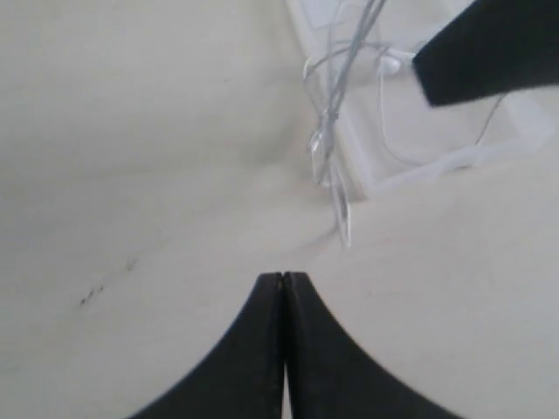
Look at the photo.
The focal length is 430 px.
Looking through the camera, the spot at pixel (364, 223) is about 24.4 cm away.
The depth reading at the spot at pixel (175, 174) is 26.0 cm.
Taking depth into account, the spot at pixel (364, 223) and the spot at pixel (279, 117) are 8.7 cm apart.
